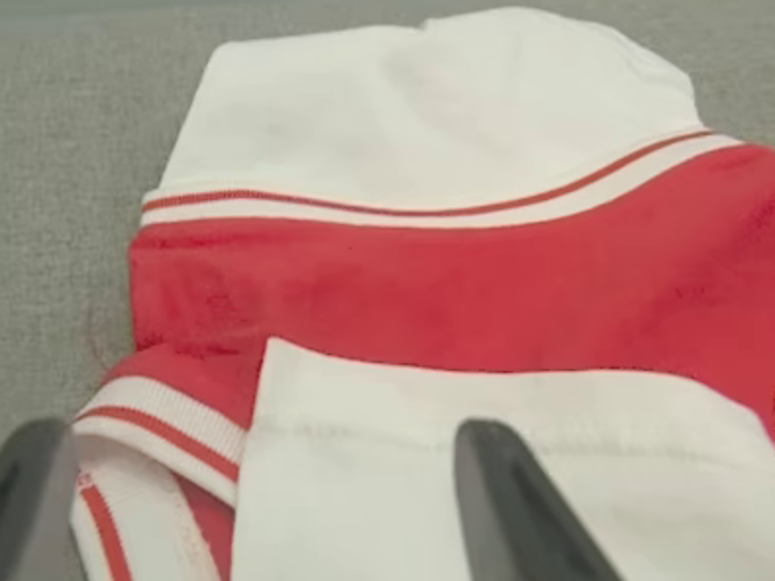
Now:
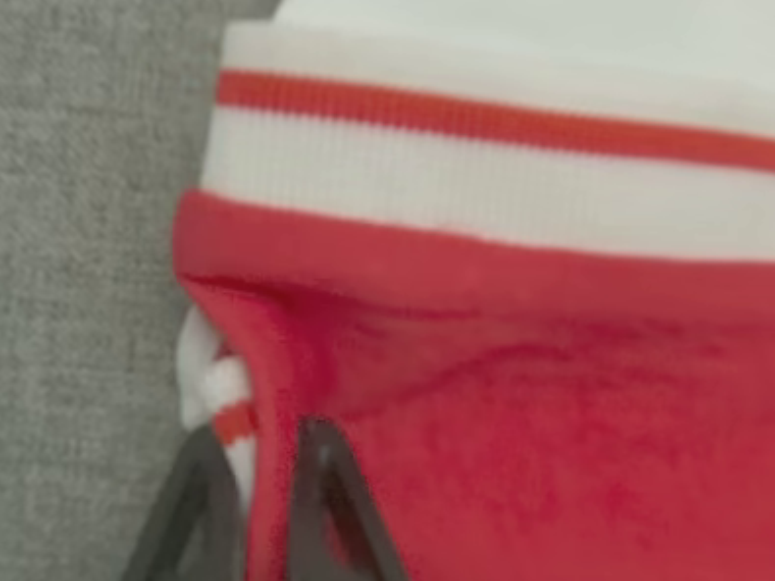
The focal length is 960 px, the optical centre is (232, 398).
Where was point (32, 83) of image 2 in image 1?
out of view
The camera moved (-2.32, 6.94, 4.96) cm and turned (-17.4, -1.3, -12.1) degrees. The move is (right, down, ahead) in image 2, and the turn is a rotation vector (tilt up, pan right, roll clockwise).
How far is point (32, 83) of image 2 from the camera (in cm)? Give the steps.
Match in image 1: out of view, so can't triangulate
Estimated depth ≈ 11.4 cm
